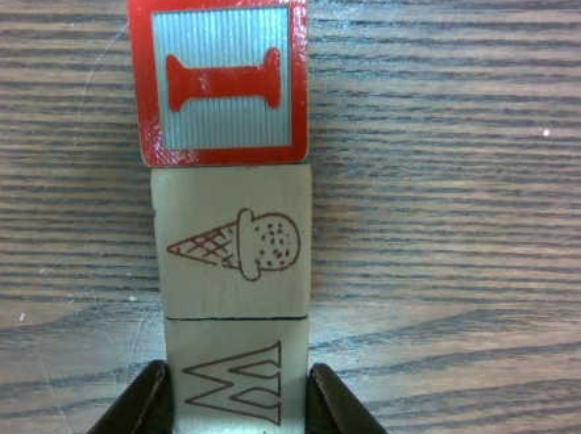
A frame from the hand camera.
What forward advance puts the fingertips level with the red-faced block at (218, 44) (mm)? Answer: 6 mm.
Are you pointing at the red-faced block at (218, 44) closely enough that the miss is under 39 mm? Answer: No.
